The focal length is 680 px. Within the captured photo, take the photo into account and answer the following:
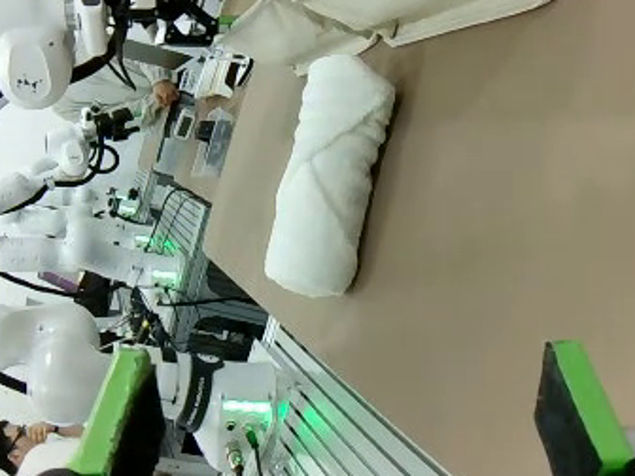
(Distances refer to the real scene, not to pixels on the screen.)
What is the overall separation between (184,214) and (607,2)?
2185 mm

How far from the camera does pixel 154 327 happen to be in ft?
7.201

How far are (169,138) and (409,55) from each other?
281.7 cm

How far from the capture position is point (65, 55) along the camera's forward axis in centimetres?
75.3

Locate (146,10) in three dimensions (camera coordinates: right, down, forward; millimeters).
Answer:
(-201, -259, 743)

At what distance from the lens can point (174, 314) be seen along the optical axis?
2.115 meters

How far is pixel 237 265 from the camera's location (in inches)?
39.40

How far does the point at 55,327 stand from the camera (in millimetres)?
948

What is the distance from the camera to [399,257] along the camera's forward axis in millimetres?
552

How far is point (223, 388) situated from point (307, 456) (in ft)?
0.634

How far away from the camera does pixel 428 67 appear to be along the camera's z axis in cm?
59.4

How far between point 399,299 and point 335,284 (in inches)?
3.28

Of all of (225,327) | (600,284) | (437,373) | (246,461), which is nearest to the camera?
(600,284)

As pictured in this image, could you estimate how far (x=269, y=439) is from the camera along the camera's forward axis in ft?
3.489

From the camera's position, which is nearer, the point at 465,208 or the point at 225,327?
the point at 465,208

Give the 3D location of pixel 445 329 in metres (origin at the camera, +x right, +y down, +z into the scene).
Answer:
(0.088, 0.064, 0.468)

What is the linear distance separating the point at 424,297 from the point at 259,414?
2.040 ft

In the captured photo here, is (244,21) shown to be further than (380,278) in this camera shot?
Yes

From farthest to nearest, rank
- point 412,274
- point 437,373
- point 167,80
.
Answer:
point 167,80 > point 412,274 > point 437,373

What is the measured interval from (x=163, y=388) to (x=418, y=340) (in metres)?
0.634

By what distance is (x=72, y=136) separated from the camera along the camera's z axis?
2.140m

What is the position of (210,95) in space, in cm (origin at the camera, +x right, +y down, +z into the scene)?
(-41.9, -54.8, 259.5)

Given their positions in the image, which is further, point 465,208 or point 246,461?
point 246,461
